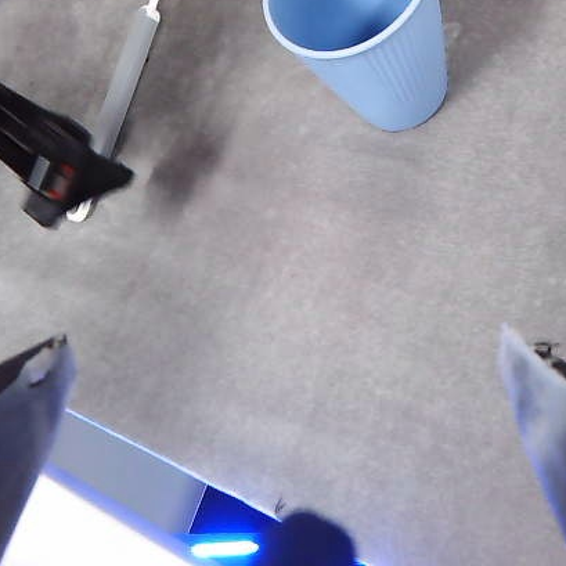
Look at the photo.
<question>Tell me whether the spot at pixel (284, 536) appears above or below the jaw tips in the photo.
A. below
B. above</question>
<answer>A</answer>
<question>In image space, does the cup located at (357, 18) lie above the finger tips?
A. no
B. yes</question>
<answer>B</answer>
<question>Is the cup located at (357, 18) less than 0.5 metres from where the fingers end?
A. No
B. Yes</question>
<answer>B</answer>
